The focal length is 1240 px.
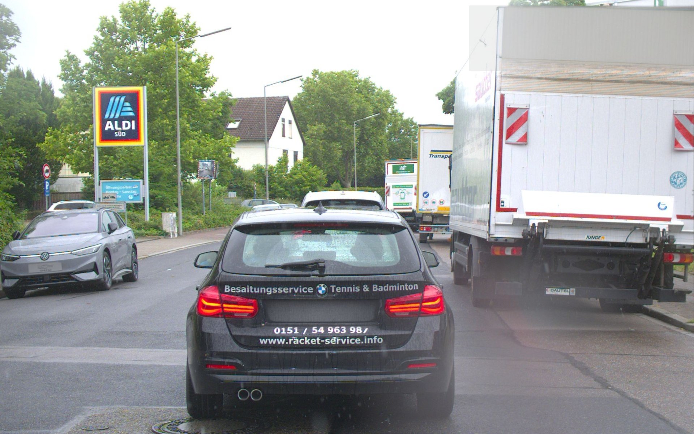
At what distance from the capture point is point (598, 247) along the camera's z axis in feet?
57.2

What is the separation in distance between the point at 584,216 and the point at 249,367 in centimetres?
804

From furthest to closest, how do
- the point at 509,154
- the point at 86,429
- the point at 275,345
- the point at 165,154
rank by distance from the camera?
the point at 165,154 → the point at 509,154 → the point at 86,429 → the point at 275,345

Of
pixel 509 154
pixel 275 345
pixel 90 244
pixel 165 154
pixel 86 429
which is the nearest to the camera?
pixel 275 345

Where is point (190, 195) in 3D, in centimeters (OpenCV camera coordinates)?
(-737, -84, 5909)

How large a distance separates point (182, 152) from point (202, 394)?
2229 inches

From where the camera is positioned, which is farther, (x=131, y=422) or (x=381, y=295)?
(x=131, y=422)

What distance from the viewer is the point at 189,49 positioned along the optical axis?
200ft

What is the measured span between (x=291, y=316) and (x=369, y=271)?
36.2 inches

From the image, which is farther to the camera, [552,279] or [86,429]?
[552,279]

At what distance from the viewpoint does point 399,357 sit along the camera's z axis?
7.35 meters

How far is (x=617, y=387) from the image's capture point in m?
10.4

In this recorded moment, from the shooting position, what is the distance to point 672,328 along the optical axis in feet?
50.5

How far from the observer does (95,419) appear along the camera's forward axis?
8504 millimetres

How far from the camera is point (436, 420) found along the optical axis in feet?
24.9

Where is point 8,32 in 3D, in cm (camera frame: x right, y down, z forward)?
(-943, -502, 3478)

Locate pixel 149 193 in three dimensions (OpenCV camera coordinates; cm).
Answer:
(-814, -78, 5175)

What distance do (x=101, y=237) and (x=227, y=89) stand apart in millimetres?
51168

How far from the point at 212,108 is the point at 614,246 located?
4884cm

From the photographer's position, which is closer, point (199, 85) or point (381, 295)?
point (381, 295)

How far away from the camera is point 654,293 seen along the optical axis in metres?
14.8

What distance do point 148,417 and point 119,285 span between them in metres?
14.0

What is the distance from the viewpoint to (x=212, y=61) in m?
64.6
